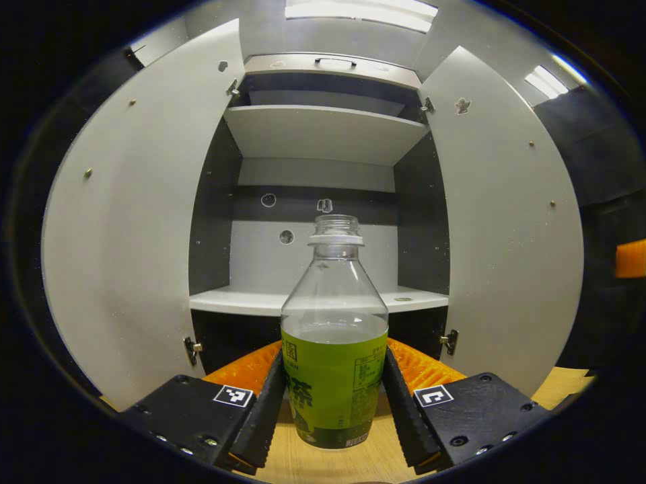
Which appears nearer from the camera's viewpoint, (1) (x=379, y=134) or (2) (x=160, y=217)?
(2) (x=160, y=217)

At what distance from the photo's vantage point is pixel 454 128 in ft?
0.99

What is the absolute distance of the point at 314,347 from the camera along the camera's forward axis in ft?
0.29

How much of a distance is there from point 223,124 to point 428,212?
1.698 ft

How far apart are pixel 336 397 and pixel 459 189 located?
391 mm

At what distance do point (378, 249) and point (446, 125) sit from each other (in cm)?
41.6

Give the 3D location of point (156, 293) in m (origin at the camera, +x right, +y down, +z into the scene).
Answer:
(-0.197, 0.067, 0.189)

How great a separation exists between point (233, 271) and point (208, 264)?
15.0cm

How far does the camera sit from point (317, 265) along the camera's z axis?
114 millimetres

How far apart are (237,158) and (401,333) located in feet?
2.37

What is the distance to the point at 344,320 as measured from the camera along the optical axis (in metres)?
0.09

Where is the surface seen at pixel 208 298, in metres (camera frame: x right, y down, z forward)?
(-0.199, 0.108, 0.321)

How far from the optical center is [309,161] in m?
0.60

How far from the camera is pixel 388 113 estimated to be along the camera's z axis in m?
0.53

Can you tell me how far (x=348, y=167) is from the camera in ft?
2.02

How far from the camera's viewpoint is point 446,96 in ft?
0.96

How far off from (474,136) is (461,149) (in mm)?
45

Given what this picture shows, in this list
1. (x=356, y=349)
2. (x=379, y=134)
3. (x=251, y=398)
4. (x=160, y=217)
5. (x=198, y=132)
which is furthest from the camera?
(x=379, y=134)

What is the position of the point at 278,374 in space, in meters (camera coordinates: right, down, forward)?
(-0.026, 0.083, 0.097)

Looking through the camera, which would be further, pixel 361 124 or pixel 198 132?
pixel 361 124

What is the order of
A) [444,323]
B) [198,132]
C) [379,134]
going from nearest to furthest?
1. [198,132]
2. [444,323]
3. [379,134]

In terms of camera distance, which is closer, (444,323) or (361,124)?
(444,323)

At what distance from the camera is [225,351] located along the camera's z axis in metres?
0.40
